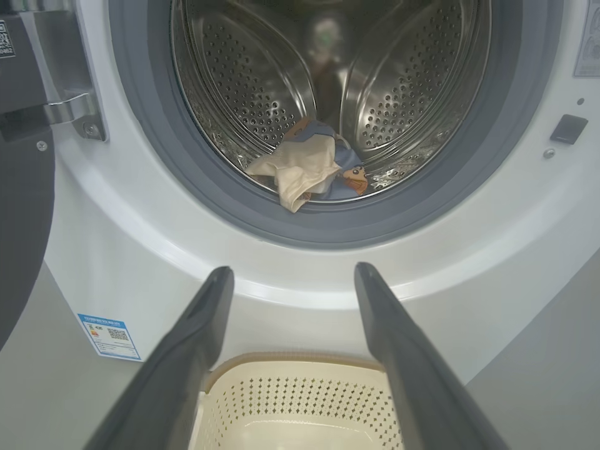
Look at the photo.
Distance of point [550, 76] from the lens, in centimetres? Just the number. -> 21.8
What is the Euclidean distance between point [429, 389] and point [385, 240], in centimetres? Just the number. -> 27.3
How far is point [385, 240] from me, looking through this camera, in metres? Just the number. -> 0.326
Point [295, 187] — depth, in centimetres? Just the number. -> 35.0
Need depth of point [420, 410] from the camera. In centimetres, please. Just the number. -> 6.1
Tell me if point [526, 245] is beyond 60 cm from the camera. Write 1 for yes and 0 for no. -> 0
